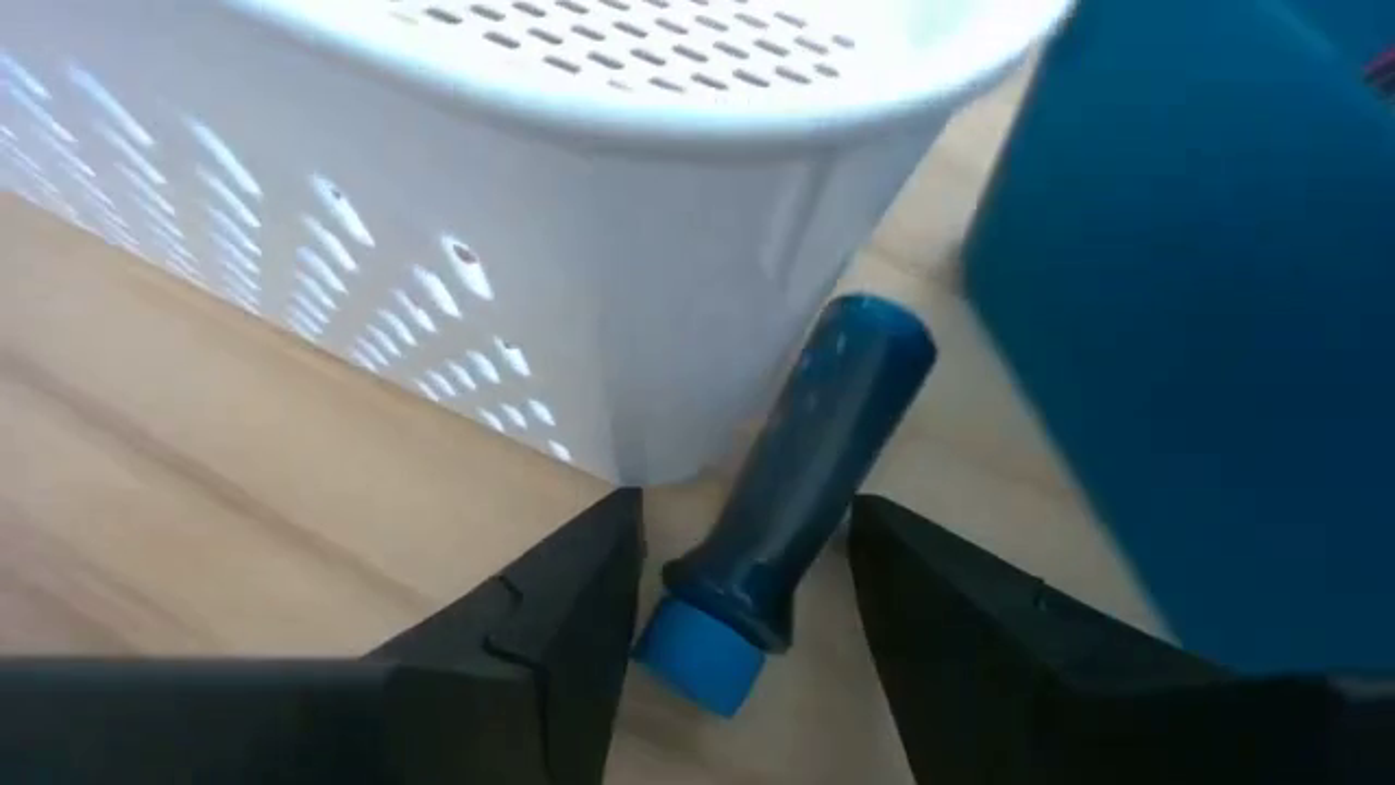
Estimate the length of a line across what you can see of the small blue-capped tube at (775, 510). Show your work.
Actual size ≈ 5.7 cm
Edges: (681, 695), (884, 299)
Apparent size = √((884 - 681)² + (695 - 299)²) = 445 px
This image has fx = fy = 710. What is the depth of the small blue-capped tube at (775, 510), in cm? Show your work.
Distance from the camera = focal length × actual size / apparent size = 710 × 5.7 / 445 = 9.1 cm
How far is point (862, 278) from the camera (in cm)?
13.1
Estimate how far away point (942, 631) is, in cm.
7.5
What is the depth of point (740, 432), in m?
0.113
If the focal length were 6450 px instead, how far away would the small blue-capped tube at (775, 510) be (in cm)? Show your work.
Distance from the camera = focal length × actual size / apparent size = 6450 × 5.7 / 445 = 82.6 cm
